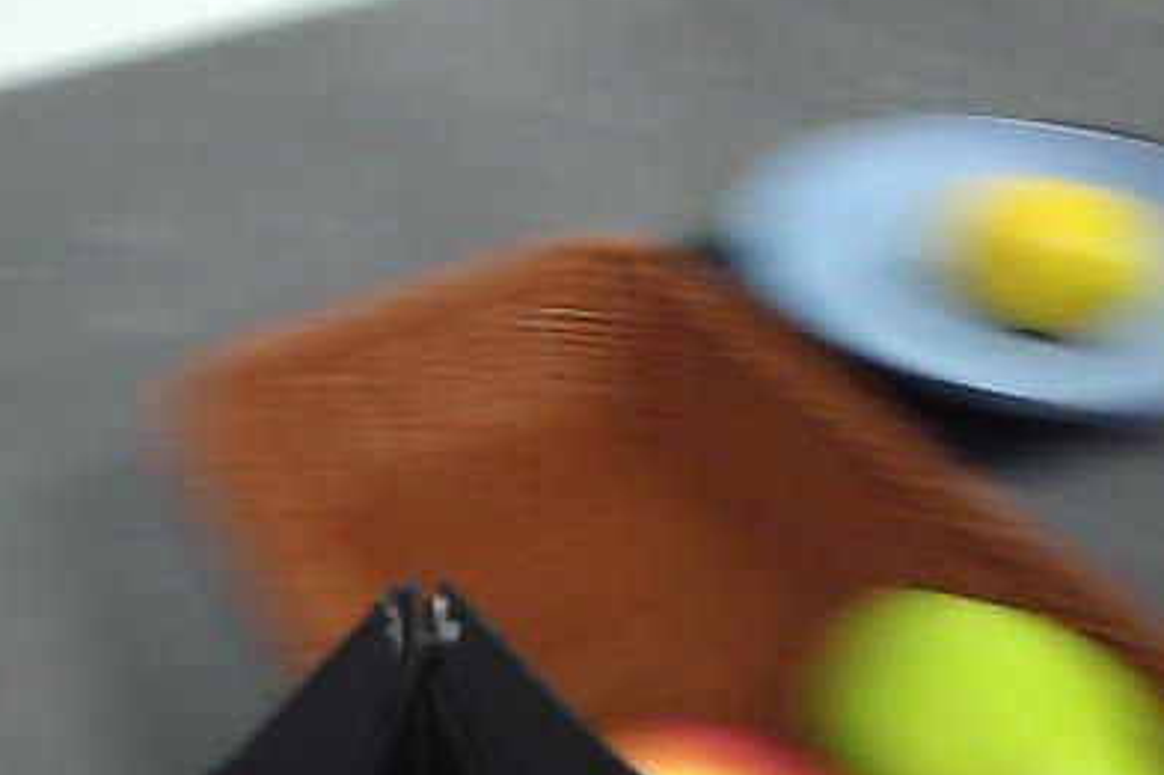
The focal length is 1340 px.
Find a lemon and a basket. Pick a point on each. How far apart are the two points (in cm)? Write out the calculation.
Lemon: pixel (1055, 253), depth ≈ 49.4 cm
Basket: pixel (565, 429), depth ≈ 49.5 cm
Gap in the image plane ≈ 18.9 cm
Depth gap = 49.5 - 49.4 = 0.1 cm
Distance = √(gap in the image plane² + depth gap²) = √(18.9² + 0.1²) = 18.9 cm
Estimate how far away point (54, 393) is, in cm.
55.1
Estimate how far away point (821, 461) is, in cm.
41.7
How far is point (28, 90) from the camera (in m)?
0.77
